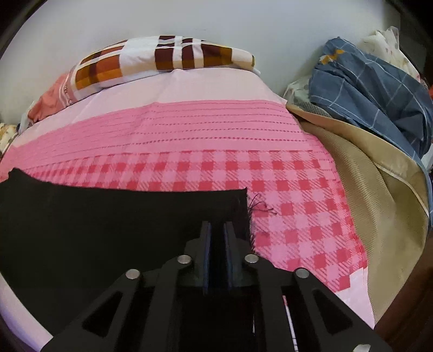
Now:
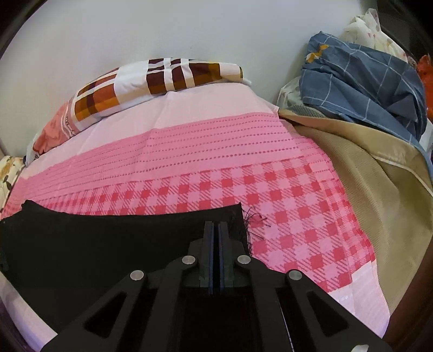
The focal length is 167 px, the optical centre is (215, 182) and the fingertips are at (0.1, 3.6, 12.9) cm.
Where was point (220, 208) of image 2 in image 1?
[222, 192]
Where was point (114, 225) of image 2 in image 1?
[102, 200]
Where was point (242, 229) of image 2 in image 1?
[245, 218]
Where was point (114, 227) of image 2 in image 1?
[103, 202]
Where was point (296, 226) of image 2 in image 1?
[301, 221]
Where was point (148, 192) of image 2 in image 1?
[143, 165]
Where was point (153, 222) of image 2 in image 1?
[146, 200]
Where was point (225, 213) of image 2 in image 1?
[228, 199]
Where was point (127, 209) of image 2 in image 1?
[117, 183]
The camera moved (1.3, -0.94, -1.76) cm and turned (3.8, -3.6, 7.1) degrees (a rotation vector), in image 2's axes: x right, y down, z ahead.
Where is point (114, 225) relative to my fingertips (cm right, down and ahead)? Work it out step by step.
Same point in image 1: (102, 200)
Lens distortion: too large to triangulate
Depth by eye ≈ 16.4 cm
Right of the camera ≈ -11.9 cm
Down from the camera ≈ 5.0 cm
Offset = (right, down, depth) - fingertips = (-11.9, 5.0, 16.4) - (0.1, 3.6, 12.9) = (-12.0, 1.4, 3.5) cm
Between the fingers? no
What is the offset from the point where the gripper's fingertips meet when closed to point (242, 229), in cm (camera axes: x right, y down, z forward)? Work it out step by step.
Same point in image 1: (245, 218)
Lens distortion: small
Corrected for the turn = (245, 218) rotated by (-3.8, 3.6, -7.1) degrees = (262, 226)
Disparity in x = 262 - 242 = 20 px
Pixels from centre = 262 - 215 = 47 px
Depth = (focal length * move right - pixels from centre * move ahead) / disparity = (167 * 1.3 - 47 * (-1.76)) / 20 = (217.1 - (-82.72)) / 20 = 299.82 / 20 = 15.0 cm
Right of the camera = (x - centre x) * depth / focal length = (242 - 215) * 15.0 / 167 = 2.4 cm
Down from the camera = (y - centre y) * depth / focal length = (229 - 182) * 15.0 / 167 = 4.2 cm
Offset = (right, down, depth) - fingertips = (2.4, 4.2, 15.0) - (0.1, 3.6, 12.9) = (2.3, 0.6, 2.1) cm
Between the fingers? no
